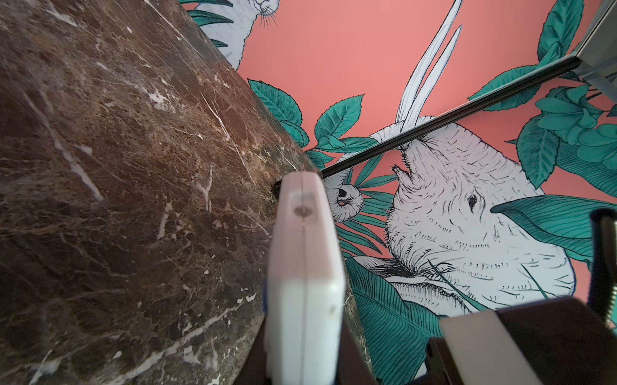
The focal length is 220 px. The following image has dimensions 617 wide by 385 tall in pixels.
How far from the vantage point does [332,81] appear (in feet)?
2.126

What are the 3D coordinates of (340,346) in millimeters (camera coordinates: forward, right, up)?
(66, 12, -46)

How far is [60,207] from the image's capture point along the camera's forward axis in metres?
0.152

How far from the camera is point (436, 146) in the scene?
0.860m

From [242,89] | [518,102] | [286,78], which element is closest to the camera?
[242,89]

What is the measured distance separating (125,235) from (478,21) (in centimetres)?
88.4

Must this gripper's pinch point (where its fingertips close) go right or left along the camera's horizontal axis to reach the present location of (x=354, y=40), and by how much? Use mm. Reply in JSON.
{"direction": "right", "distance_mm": 138}

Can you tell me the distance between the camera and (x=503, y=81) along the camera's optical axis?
0.789m

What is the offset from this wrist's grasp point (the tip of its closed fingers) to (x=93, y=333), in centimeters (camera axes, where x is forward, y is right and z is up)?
(5.1, -13.9, -4.2)

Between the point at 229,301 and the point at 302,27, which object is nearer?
the point at 229,301

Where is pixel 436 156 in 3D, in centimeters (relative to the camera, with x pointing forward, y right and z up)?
(84.8, 52.7, 10.7)

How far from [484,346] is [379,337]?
0.796m

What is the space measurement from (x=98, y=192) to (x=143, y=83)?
5.65 inches

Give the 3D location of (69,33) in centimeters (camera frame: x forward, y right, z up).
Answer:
(19.7, -21.3, 13.0)

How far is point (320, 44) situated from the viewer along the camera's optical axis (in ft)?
1.801

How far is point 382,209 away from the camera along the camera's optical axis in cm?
86.8

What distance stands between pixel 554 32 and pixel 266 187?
98.3cm

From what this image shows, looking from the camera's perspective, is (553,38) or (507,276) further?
(553,38)

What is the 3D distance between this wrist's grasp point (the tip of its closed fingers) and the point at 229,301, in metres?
0.199

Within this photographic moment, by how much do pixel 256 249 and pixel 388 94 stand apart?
660 millimetres

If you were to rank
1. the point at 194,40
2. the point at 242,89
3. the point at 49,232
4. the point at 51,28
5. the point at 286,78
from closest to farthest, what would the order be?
1. the point at 49,232
2. the point at 51,28
3. the point at 194,40
4. the point at 242,89
5. the point at 286,78

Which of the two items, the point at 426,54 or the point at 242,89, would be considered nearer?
the point at 242,89

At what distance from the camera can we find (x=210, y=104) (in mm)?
363

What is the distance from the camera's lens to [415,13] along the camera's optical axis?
54.1cm

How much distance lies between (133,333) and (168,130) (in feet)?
0.651

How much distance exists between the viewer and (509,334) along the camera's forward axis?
0.075m

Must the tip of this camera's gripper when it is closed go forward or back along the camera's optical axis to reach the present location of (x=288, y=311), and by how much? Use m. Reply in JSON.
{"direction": "back", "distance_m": 0.051}
